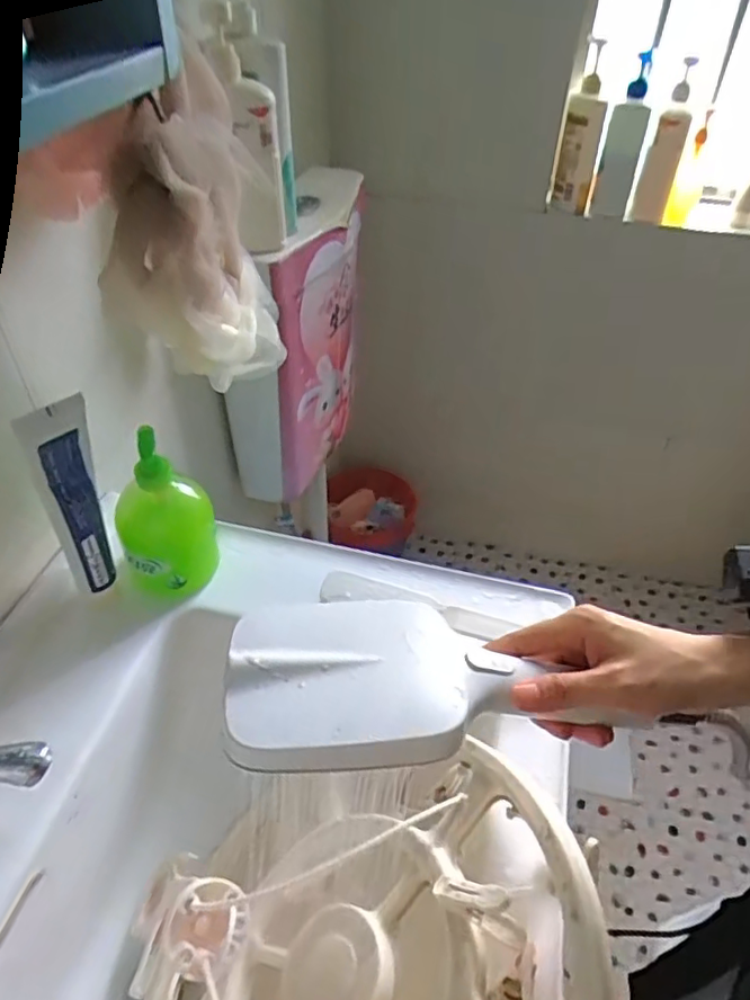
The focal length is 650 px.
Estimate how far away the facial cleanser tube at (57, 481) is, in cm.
51.2
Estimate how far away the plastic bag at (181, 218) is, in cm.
49.0
